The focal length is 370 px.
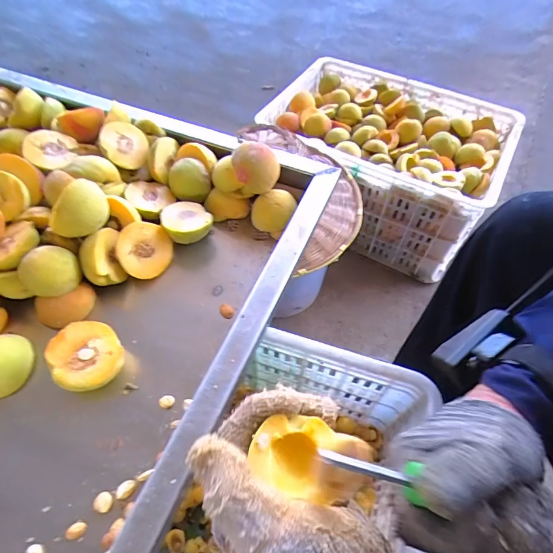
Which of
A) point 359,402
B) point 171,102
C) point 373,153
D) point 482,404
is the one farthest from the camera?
point 171,102

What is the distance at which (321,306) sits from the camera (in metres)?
0.906

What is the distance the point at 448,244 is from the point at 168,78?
1.128 meters

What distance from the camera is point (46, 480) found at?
317 mm

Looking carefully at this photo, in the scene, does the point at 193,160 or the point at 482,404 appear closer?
the point at 482,404

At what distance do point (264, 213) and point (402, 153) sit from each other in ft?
1.645

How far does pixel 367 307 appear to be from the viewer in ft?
2.936

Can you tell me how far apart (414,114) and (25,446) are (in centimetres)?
105.8

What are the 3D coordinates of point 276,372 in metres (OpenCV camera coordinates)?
(-0.001, 0.167, 0.645)

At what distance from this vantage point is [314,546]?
0.596 feet

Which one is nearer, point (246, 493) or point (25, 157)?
point (246, 493)

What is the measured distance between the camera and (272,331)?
0.523 metres

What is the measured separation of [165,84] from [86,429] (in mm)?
1313

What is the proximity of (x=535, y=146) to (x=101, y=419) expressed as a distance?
1.547 meters

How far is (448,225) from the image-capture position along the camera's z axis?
783 mm

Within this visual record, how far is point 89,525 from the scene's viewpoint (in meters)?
0.299

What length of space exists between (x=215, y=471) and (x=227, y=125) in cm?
133.3

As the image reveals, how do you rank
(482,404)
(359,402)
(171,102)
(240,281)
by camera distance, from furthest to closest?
(171,102), (359,402), (240,281), (482,404)

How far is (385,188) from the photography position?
0.786m

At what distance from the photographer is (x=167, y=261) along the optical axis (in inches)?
17.10

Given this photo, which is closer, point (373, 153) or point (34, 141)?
point (34, 141)

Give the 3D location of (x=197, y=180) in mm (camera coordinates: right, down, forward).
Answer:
(-98, -120, 464)

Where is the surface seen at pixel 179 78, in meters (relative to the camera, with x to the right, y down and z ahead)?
(-0.353, -0.722, 1.351)
